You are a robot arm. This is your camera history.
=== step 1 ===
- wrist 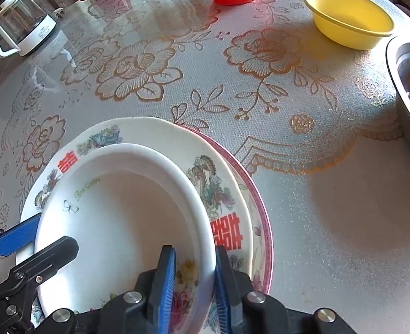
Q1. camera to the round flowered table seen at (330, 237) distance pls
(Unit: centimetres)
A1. 14.4

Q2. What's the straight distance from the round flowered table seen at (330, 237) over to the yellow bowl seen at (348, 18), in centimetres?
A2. 27.9

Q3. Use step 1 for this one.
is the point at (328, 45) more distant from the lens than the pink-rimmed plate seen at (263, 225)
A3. yes

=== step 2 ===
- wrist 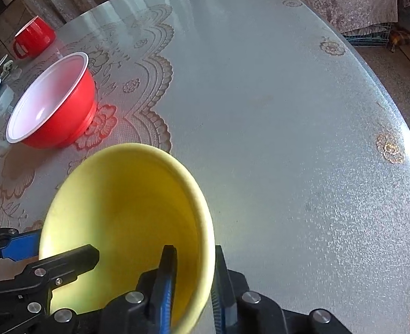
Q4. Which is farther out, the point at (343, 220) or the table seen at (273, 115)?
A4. table seen at (273, 115)

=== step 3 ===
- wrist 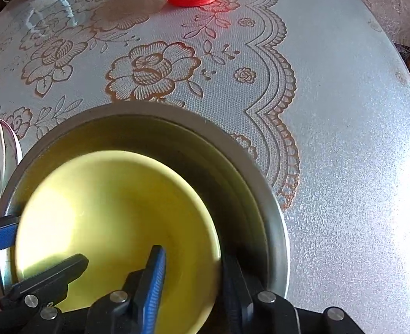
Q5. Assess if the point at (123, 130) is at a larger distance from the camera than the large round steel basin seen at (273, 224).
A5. yes

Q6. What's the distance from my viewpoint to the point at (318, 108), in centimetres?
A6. 18.0

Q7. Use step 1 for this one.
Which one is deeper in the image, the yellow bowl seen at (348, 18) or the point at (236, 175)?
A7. yellow bowl seen at (348, 18)

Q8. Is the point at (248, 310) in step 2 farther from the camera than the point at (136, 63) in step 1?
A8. no

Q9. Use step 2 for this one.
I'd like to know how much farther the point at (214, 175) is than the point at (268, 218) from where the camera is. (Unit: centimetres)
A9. 2.1

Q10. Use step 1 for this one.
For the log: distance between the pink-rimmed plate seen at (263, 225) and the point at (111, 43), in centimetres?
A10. 34.4

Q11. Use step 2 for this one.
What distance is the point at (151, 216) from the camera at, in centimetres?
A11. 13.4

